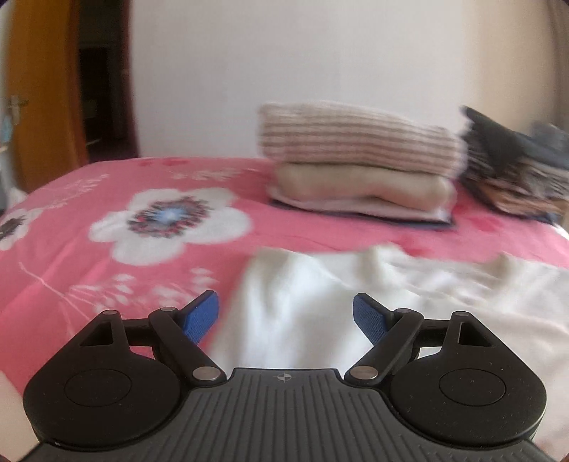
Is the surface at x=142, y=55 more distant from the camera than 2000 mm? no
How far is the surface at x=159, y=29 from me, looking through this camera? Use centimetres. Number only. 102.5
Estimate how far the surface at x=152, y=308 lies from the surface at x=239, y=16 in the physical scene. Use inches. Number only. 53.6
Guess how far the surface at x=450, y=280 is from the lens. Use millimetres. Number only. 238
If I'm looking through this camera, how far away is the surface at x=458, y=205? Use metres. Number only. 0.396
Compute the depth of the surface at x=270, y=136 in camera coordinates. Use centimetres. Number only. 33.1
